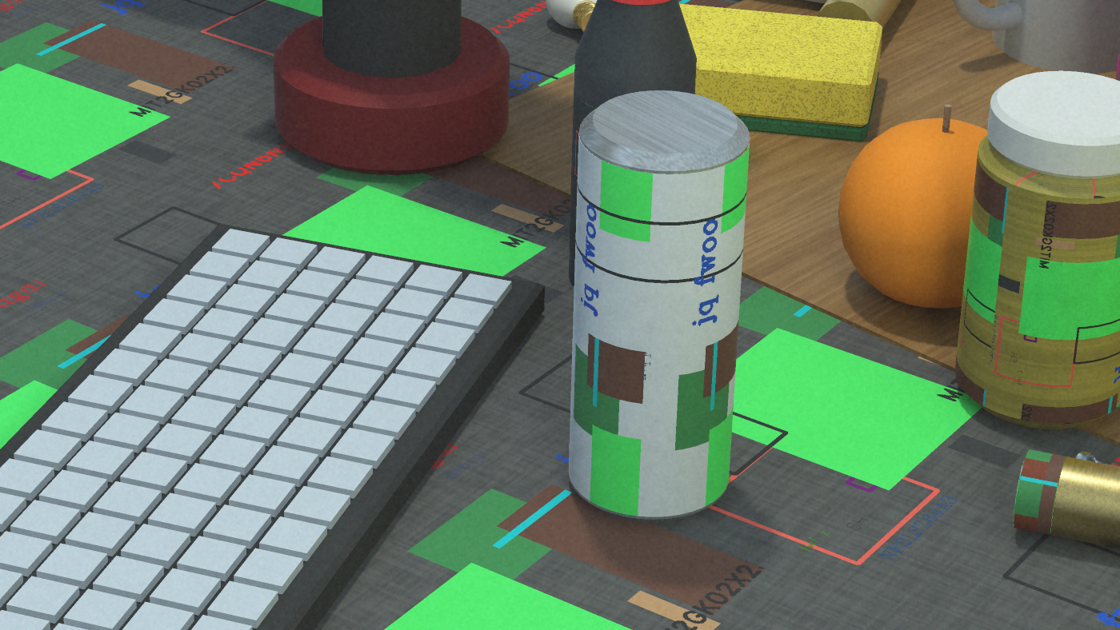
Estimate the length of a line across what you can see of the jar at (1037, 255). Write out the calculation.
Real span ≈ 12.1 cm
Edge pixels: (1037, 73), (1037, 428)
Span in the image = 428 - 73 = 355 px
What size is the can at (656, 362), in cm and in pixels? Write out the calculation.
Real span ≈ 14.0 cm
Edge pixels: (652, 522), (665, 90)
Span in the image = sqrt((665 - 652)^2 + (522 - 90)^2) = 432 px
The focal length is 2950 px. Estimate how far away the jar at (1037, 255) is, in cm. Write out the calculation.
Depth = focal length * real span / span in the image = 2950 * 12.1 / 355 = 100.5 cm
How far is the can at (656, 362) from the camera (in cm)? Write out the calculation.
Depth = focal length * real span / span in the image = 2950 * 14.0 / 432 = 95.6 cm
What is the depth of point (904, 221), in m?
1.05
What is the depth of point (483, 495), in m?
0.97
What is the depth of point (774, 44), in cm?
122.0
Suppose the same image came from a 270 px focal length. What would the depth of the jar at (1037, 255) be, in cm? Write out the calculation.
Depth = focal length * real span / span in the image = 270 * 12.1 / 355 = 9.2 cm
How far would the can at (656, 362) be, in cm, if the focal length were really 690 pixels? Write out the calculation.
Depth = focal length * real span / span in the image = 690 * 14.0 / 432 = 22.4 cm
